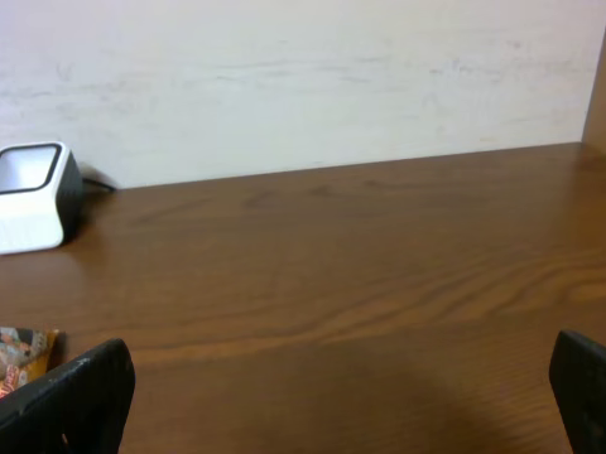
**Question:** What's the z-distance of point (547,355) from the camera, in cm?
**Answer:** around 29.0 cm

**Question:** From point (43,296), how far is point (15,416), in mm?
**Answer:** around 393 mm

